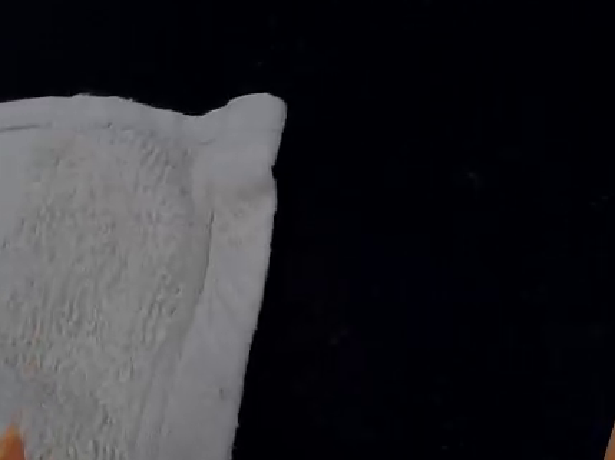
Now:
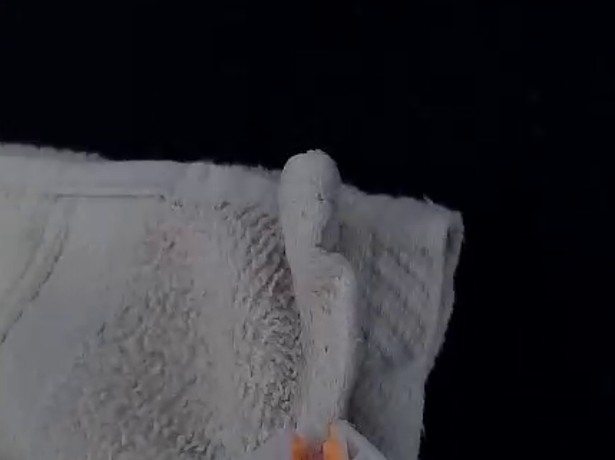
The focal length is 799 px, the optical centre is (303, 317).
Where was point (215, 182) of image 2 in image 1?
moved
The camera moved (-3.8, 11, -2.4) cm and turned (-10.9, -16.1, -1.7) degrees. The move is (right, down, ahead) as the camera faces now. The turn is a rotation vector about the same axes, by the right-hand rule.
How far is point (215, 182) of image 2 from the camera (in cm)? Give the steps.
Match in image 1: it moved, so can't triangulate
Depth ≈ 16.3 cm
